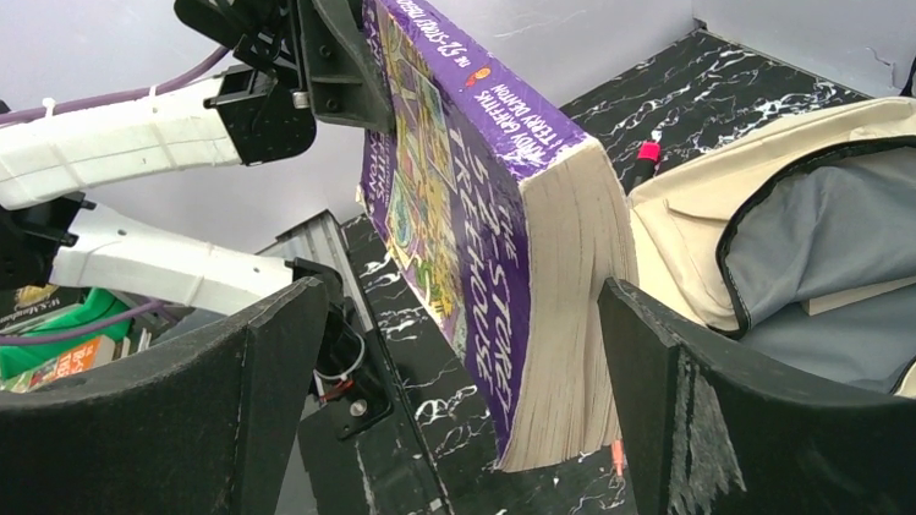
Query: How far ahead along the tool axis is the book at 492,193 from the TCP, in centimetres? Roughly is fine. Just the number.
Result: 2
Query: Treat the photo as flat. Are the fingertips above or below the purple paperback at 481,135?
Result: below
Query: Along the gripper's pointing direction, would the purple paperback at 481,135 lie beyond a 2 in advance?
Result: nope
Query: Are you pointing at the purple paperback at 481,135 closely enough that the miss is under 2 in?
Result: yep
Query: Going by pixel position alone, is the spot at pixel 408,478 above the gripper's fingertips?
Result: nope
